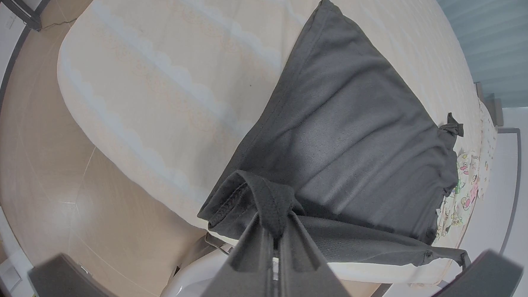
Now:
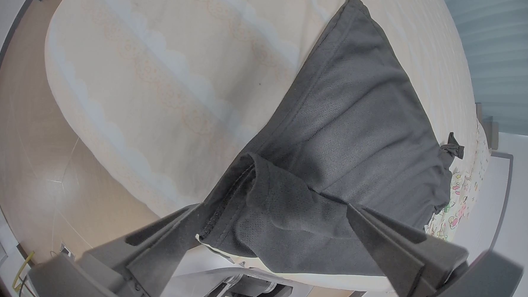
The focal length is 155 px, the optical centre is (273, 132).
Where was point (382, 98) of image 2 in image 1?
[365, 85]
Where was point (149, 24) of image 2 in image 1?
[154, 46]
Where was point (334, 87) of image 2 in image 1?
[314, 80]
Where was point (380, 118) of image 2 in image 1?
[365, 103]
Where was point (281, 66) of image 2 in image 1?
[266, 69]
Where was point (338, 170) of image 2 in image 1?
[329, 153]
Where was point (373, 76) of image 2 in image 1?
[352, 66]
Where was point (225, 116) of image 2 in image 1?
[224, 115]
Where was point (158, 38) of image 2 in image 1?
[163, 57]
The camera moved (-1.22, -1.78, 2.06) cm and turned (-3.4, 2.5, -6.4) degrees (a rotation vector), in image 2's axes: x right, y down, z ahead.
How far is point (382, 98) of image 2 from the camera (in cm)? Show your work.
Same point in image 1: (365, 85)
Lens distortion: too large to triangulate
Depth by eye ≈ 15.6 cm
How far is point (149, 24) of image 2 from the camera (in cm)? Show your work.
Same point in image 1: (154, 46)
Lens distortion: too large to triangulate
Depth by eye ≈ 8.9 cm
